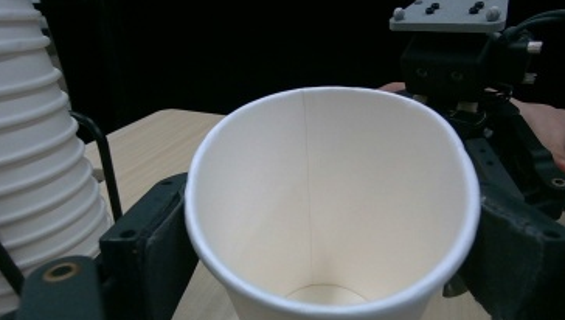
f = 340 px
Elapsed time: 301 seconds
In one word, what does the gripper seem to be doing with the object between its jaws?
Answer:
Holding
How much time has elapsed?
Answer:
301 seconds
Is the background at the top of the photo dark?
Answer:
Yes, the background there is black.
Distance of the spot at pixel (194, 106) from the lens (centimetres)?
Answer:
131.0cm
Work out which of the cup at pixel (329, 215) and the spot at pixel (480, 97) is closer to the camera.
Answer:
the cup at pixel (329, 215)
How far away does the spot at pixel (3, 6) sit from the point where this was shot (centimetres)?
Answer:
15.0cm
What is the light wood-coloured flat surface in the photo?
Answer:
It is a tabletop.
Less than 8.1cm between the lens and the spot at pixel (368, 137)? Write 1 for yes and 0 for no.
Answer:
0
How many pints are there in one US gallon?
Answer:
8 pints
